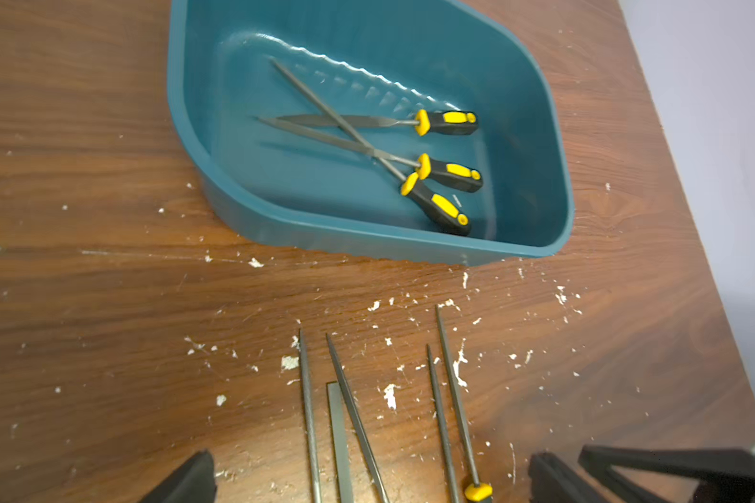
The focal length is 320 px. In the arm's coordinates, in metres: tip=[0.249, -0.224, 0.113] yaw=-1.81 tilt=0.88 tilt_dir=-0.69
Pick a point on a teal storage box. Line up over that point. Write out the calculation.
Teal storage box: at (390, 49)
Spot straight below the gripper: (286, 424)
Gap right in the image ≈ 0.051 m
Gap up in the image ≈ 0.239 m
Image right, in the arm's axes = (cos(yaw), sin(yaw)) = (cos(-1.81), sin(-1.81)) = (-0.237, -0.972)
Image up, in the arm's axes = (-sin(yaw), cos(yaw)) = (0.972, -0.237)
Move = gap right × image right + gap up × image up = 0.051 × (-0.237, -0.972) + 0.239 × (0.972, -0.237) = (0.220, -0.106) m
Goal = tip + move = (0.249, -0.224) + (0.220, -0.106) = (0.469, -0.330) m
Distance to move = √(0.220² + (-0.106)²) = 0.244 m
Lined up before moving (within 0.02 m)? 0.244 ≥ 0.02, so no
